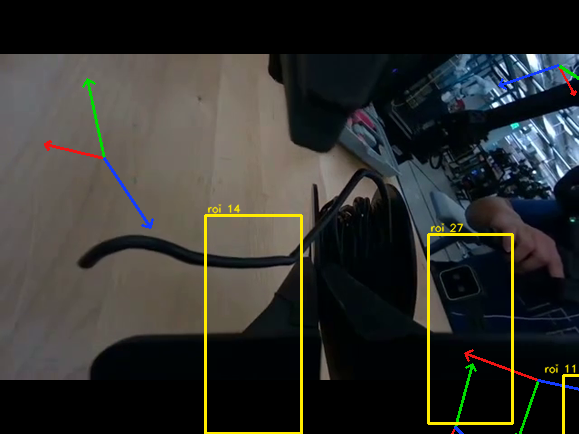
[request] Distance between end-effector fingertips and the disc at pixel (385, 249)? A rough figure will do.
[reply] Right now, the disc at pixel (385, 249) is 3 centimetres from the gripper tips.
